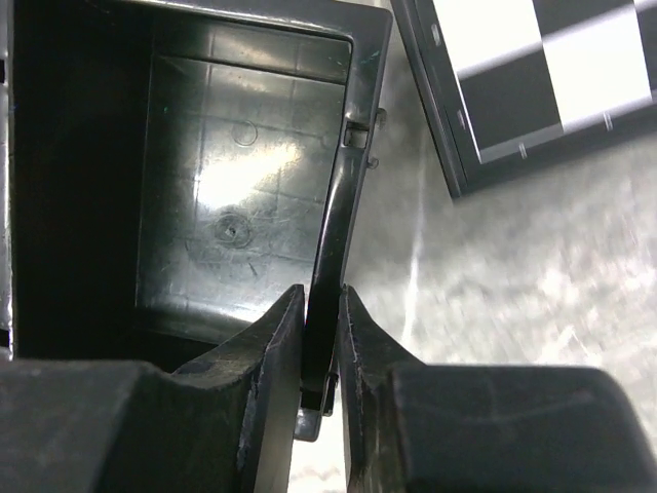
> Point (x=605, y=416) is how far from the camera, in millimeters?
roughly 31 millimeters
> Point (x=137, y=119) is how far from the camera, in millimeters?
roughly 191 millimeters
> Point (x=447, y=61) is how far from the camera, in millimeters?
roughly 166 millimeters
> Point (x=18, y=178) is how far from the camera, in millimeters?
roughly 136 millimeters
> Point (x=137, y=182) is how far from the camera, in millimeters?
roughly 201 millimeters
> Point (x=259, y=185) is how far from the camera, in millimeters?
roughly 200 millimeters
